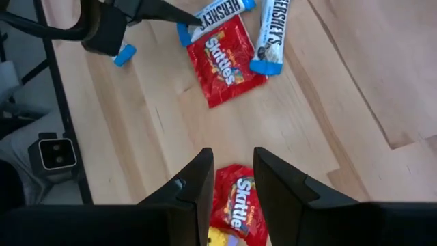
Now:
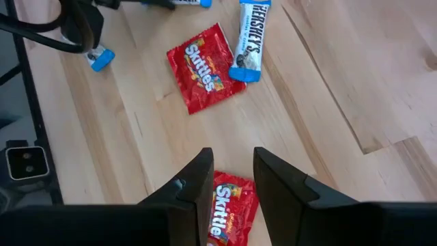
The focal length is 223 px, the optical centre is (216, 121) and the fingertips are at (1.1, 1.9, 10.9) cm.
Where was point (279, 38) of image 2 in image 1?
[302, 29]
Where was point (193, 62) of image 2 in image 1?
[213, 55]
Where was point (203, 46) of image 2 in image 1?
[223, 39]
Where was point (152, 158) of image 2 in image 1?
[173, 151]
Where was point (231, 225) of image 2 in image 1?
[251, 218]
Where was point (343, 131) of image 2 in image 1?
[369, 125]
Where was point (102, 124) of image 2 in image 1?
[125, 118]
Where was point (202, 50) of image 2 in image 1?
[222, 43]
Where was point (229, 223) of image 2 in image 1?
[250, 216]
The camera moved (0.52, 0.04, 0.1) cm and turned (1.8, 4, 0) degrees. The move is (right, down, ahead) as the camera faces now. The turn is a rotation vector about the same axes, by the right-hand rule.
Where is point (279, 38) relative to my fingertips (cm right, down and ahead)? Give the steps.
Same point in image 1: (302, 29)
Lens distortion: small
Corrected for the turn = (302, 29) rotated by (-1.8, -4, 0) degrees = (284, 39)
Parallax in x = 284 − 279 = 5 px, too small to triangulate
Depth ≈ 23.1 cm
Right of the camera = (x − centre x) × depth ÷ focal length = (279 − 216) × 23.1 ÷ 223 = 6.5 cm
Down from the camera = (y − centre y) × depth ÷ focal length = (38 − 121) × 23.1 ÷ 223 = -8.6 cm
Offset = (right, down, depth) − fingertips = (6.5, -8.6, 23.1) − (1.1, 1.9, 10.9) = (5.4, -10.5, 12.2) cm
Between the fingers? no
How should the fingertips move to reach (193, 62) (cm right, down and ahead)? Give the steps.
Same point in image 1: (213, 55)
Lens distortion: small
Corrected for the turn = (213, 55) rotated by (-1.8, -4, 0) degrees = (197, 62)
Parallax in x = 197 − 193 = 4 px, too small to triangulate
Depth ≈ 25.1 cm
Right of the camera = (x − centre x) × depth ÷ focal length = (193 − 216) × 25.1 ÷ 223 = -2.6 cm
Down from the camera = (y − centre y) × depth ÷ focal length = (62 − 121) × 25.1 ÷ 223 = -6.6 cm
Offset = (right, down, depth) − fingertips = (-2.6, -6.6, 25.1) − (1.1, 1.9, 10.9) = (-3.7, -8.5, 14.2) cm
Between the fingers? no
